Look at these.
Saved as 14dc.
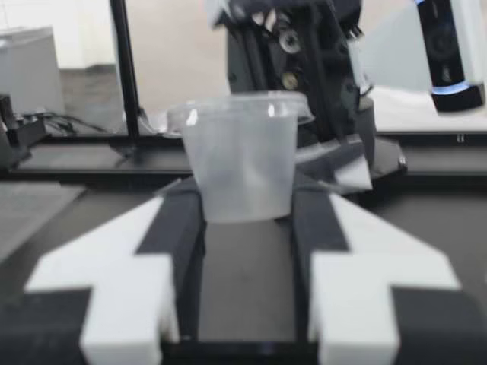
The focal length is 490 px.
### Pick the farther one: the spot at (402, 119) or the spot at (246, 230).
the spot at (402, 119)

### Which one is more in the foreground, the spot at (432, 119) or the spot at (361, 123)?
the spot at (361, 123)

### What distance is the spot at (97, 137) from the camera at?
85.2 cm

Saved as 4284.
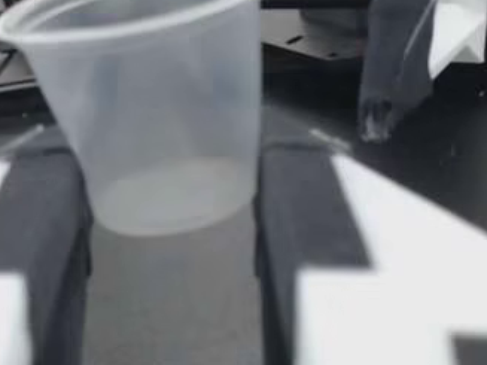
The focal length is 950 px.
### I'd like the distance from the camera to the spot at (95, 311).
41.9 cm

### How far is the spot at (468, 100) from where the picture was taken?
51.9 cm

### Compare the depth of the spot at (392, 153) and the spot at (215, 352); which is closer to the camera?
the spot at (215, 352)

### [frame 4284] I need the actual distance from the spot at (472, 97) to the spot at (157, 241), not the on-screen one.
19.1 cm

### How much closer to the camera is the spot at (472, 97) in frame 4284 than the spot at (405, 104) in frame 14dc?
38.5 cm

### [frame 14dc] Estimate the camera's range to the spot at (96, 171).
69.0 cm

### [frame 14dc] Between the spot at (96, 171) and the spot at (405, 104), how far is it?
57.3 cm

